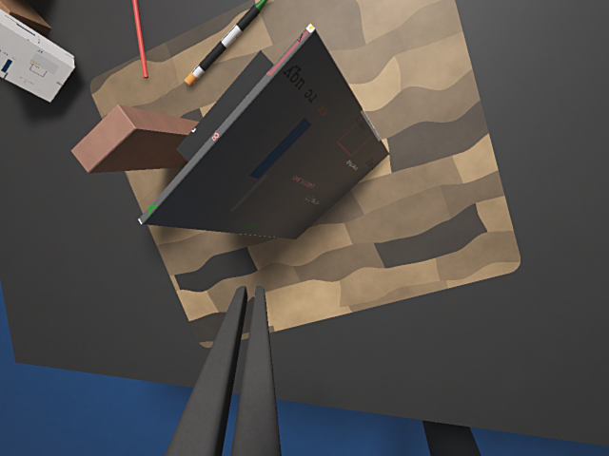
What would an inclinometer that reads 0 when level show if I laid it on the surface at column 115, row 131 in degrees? 0 deg
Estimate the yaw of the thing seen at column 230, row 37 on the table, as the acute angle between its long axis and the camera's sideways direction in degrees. 40 deg
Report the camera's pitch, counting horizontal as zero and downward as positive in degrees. 75 deg
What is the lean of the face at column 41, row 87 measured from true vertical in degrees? 39 deg
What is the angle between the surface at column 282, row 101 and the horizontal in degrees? 68 deg
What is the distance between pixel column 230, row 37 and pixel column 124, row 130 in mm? 186 mm
